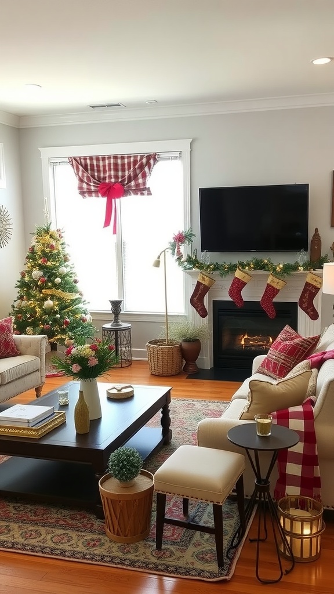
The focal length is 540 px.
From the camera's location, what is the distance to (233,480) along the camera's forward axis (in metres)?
2.59

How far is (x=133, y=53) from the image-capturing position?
13.8 feet

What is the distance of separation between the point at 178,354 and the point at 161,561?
350 cm

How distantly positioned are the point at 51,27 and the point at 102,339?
3.83 meters

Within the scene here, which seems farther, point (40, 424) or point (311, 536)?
point (40, 424)

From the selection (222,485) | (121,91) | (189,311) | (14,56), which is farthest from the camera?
(189,311)

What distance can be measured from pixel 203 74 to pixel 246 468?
11.4 ft

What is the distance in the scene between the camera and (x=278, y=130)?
583 centimetres

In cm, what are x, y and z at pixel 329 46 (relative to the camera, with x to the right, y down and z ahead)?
(124, -191, 413)

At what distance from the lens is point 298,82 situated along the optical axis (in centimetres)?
520

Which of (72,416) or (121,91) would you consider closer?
(72,416)

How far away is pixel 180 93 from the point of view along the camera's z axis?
5.55 metres

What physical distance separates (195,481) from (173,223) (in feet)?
13.9

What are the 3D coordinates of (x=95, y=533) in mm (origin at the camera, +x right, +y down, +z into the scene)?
(-379, 1260, 2889)

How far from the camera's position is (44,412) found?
11.0 ft

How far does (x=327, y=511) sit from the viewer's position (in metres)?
2.88

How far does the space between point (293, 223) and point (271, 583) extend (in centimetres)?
403

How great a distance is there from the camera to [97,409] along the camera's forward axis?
349 cm

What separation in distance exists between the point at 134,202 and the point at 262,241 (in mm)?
1652

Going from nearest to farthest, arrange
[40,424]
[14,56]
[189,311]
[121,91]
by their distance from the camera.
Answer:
1. [40,424]
2. [14,56]
3. [121,91]
4. [189,311]

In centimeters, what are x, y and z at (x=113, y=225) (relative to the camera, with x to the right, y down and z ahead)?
(-64, -87, 658)

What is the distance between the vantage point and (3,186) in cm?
653

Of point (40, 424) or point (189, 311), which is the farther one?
point (189, 311)
